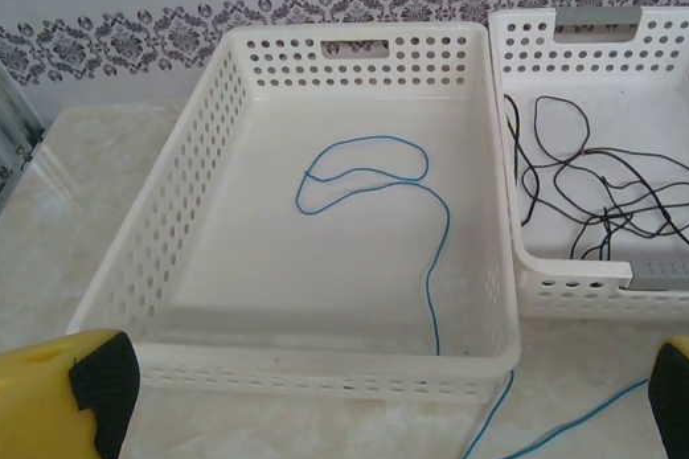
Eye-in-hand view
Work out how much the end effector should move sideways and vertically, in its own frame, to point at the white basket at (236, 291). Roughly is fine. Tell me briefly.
Go 12 cm to the left and 19 cm down.
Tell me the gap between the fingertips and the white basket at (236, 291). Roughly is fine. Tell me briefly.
About 33 cm from the white basket at (236, 291).
